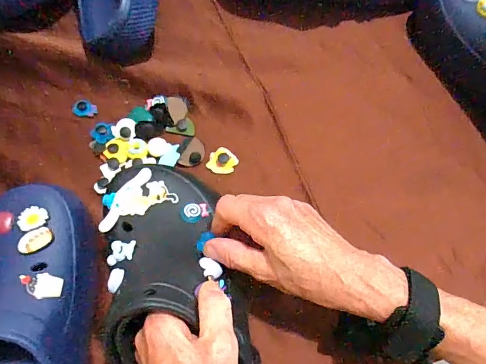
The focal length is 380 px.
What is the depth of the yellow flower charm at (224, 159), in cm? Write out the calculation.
Opposite edges: (209, 154), (234, 170)
Physical size ≈ 3.1 cm
Apparent size = √((234 − 209)² + (170 − 154)²) = 30 px
Distance from the camera = focal length × physical size ÷ apparent size = 380 × 3.1 ÷ 30 = 39.3 cm
